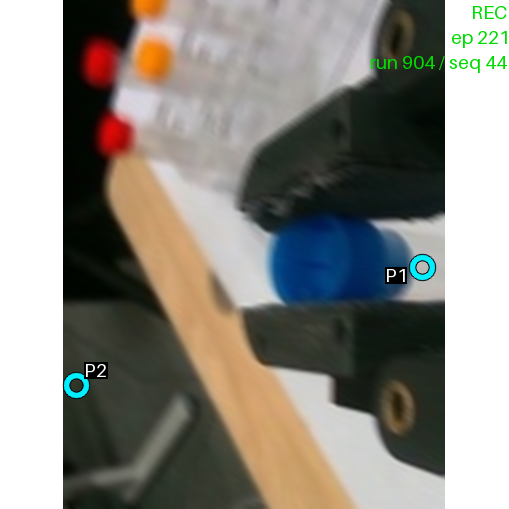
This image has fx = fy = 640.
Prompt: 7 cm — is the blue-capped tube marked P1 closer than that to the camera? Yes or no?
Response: no

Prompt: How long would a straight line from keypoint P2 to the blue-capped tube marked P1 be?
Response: 231.9 cm

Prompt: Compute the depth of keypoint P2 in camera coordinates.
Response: 228.1 cm

